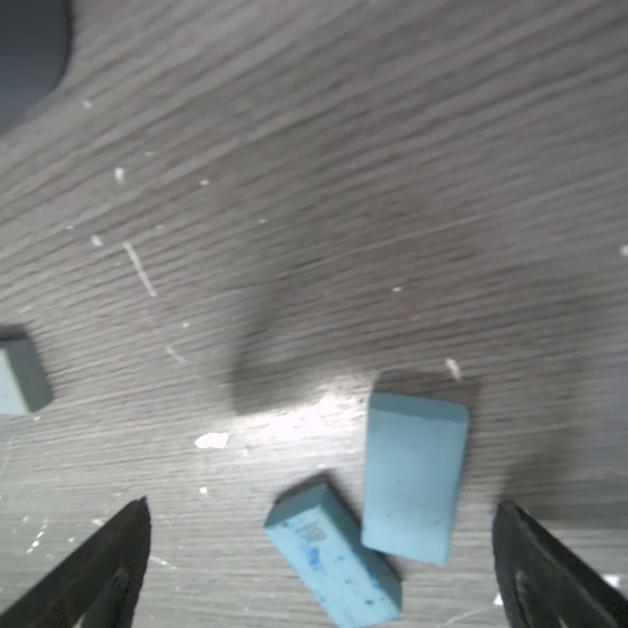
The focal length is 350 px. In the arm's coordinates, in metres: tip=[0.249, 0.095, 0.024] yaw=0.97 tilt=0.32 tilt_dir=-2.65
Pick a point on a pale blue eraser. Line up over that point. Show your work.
Pale blue eraser: pixel (413, 478)
Where the gripper would land: (345, 474)
Gap right in the picture ≈ 0.020 m
Gap up in the picture ≈ 0.010 m
Picture right, in the arm's axes = (cos(yaw), sin(yaw)) = (cos(0.97), sin(0.97)) = (0.565, 0.825)
Picture up, in the arm's axes = (-sin(yaw), cos(yaw)) = (-0.825, 0.565)
Move = gap right * picture right + gap up * picture up = 0.020 * (0.565, 0.825) + 0.010 * (-0.825, 0.565) = (0.003, 0.022) m
Goal = tip + move = (0.249, 0.095) + (0.003, 0.022) = (0.252, 0.117) m
Distance to move = sqrt(0.003^2 + 0.022^2) = 0.022 m
Lined up before the move (within 0.02 m)? 0.022 >= 0.02, so no
